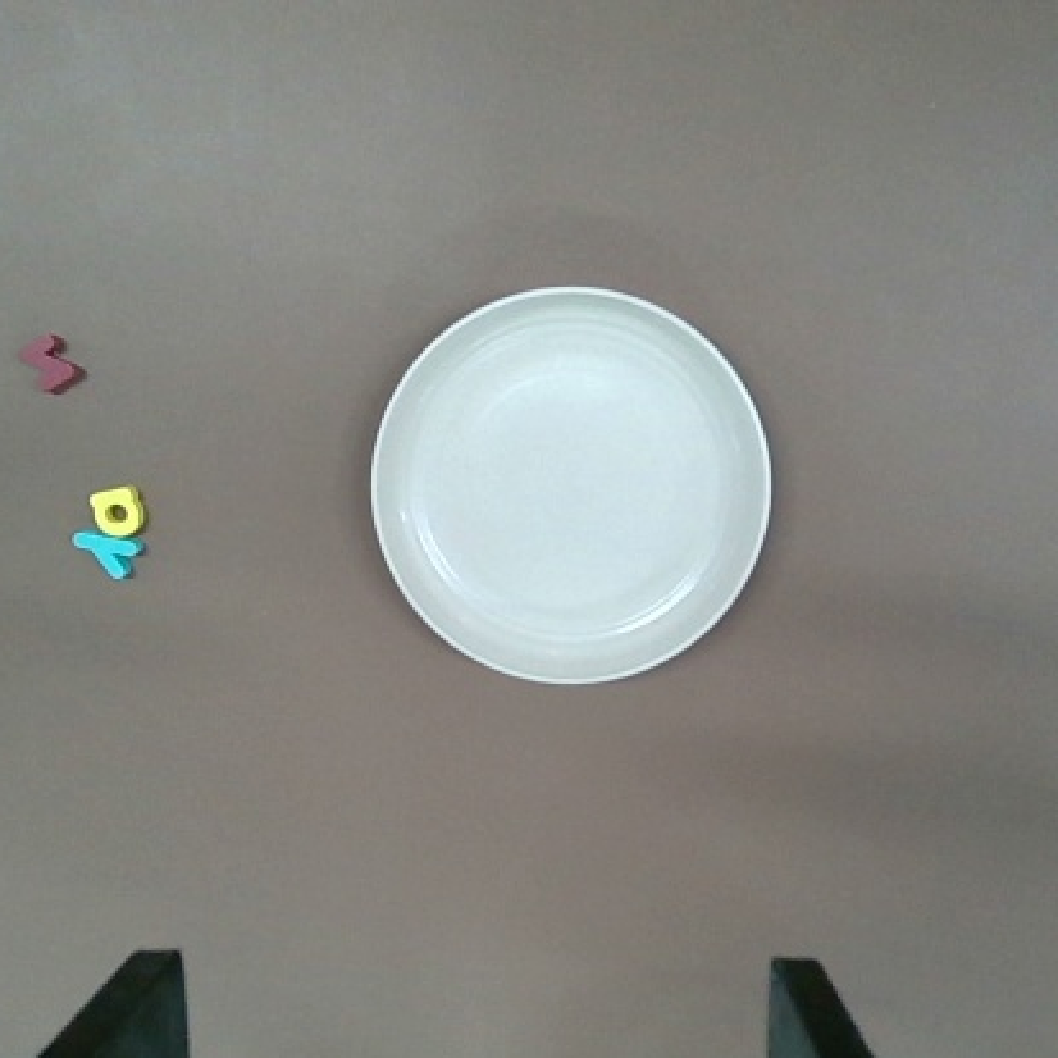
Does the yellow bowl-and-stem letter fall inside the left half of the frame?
yes
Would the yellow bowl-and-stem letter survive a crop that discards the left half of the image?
no
